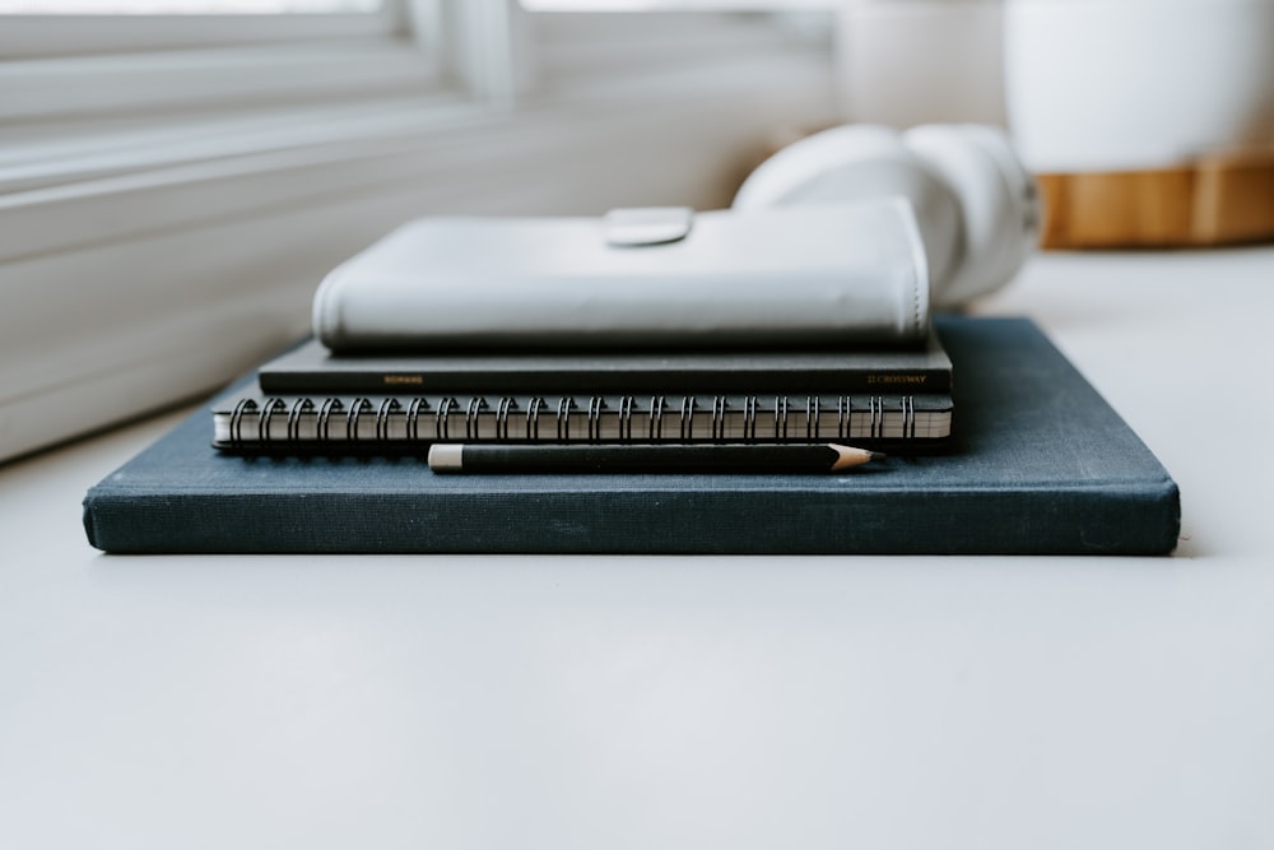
[request] How far is the stack of book at (658, 395) located from the white leather pouch at (635, 282) in inches? Tell me briefly.
[reply] 1.4 inches
[request] How far is the blue book cover at (894, 501) located from the pencil at (647, 459) in inches? Tell me briefly.
[reply] 2.7 inches
[request] What is the true length of the pencil, not its size in pixels in inches? Answer in a sentence.
[reply] That's around 4.8 inches.
[request] Need to know how long the white leather pouch is before moving on. I need it in inches. Tell me briefly.
[reply] around 7.0 inches
[request] The stack of book at (658, 395) — how long is it in inches? Answer in a sentence.
[reply] I make the stack of book at (658, 395) about 11.3 inches.
[request] Determine the length of the blue book cover. I need it in inches. Answer in a sentence.
[reply] It's 11.4 inches long.
